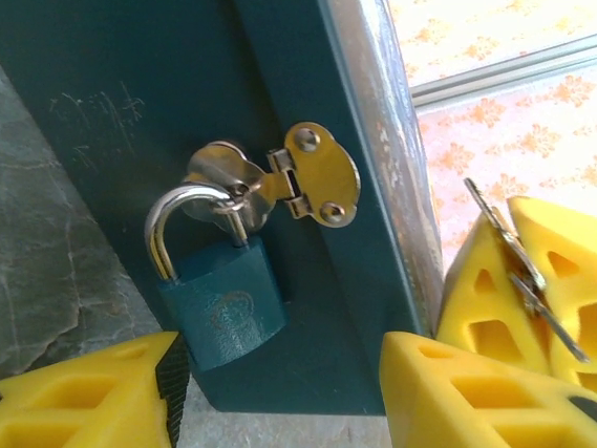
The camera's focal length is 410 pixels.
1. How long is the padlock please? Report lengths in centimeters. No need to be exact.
4 centimeters
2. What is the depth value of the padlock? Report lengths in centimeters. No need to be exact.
9 centimeters
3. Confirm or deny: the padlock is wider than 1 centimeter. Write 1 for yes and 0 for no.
1
